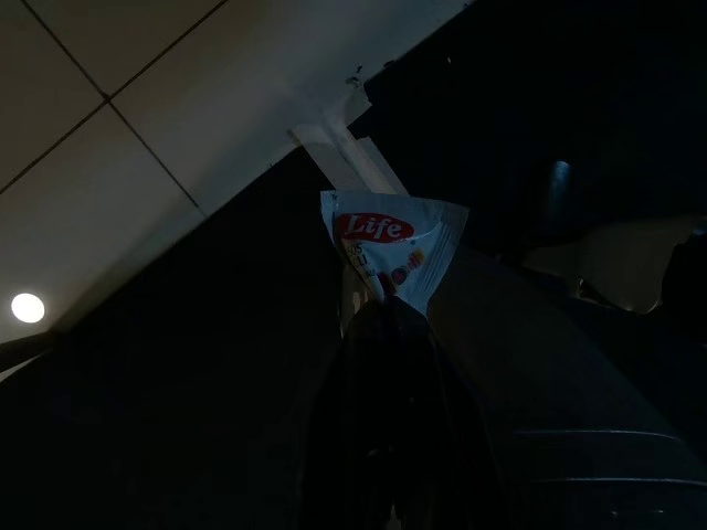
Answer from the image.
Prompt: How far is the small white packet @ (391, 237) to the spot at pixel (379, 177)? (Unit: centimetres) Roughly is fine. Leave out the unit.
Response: 43

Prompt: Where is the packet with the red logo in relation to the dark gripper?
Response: At the gripper's tip

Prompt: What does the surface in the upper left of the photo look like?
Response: It is a pale tiled surface with dark lines between the tiles, dimly lit.

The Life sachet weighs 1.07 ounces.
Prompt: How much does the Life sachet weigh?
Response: 1.07 ounces

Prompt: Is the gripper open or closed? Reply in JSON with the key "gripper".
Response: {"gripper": "closed"}

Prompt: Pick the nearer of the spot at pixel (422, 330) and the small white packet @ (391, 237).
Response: spot at pixel (422, 330)

